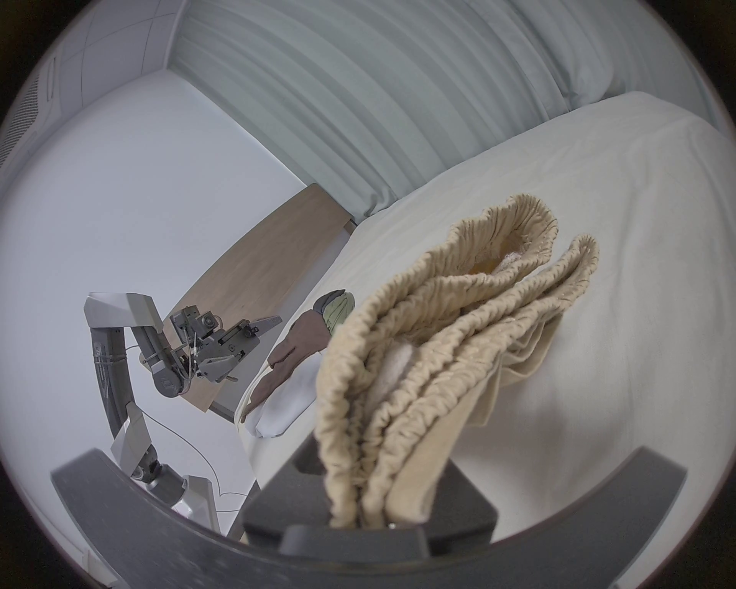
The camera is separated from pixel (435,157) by 0.94m.
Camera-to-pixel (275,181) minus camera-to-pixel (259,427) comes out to 0.80m.
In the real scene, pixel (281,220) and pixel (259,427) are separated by 1.08m, point to point.
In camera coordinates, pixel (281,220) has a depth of 1.11m.
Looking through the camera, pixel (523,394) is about 0.15m away.
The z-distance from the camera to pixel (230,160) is 1.00m.
